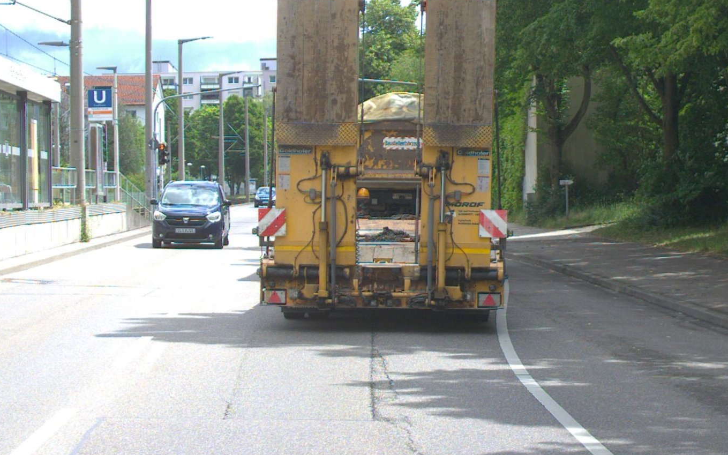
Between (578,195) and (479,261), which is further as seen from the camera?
(578,195)

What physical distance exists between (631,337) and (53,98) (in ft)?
77.0

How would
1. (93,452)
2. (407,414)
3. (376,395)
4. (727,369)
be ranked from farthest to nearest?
(727,369), (376,395), (407,414), (93,452)

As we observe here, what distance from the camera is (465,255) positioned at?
18502 mm

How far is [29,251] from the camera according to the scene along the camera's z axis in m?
33.8

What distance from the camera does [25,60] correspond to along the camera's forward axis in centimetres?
3318

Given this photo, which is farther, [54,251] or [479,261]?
[54,251]

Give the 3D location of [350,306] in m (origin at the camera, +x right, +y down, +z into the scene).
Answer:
(-0.13, 0.79, 18.48)

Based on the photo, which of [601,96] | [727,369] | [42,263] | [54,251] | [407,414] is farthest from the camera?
[601,96]

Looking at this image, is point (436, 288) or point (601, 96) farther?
point (601, 96)

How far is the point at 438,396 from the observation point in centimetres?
1335

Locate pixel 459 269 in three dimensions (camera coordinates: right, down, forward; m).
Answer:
(0.96, 0.41, 18.32)

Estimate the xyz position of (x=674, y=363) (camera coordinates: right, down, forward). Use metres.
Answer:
(2.74, 1.19, 16.21)

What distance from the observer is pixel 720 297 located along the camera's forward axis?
23.5m

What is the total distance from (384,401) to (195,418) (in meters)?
1.64

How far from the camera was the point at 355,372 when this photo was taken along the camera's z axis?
1498 centimetres

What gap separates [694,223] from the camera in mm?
45487

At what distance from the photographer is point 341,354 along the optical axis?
16.6 m

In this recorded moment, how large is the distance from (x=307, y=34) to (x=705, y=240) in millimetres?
21574

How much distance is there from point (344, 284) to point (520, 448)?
25.7 feet

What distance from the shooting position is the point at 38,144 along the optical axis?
35933 mm

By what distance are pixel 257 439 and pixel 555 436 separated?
6.06ft

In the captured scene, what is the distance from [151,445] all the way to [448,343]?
24.7 feet
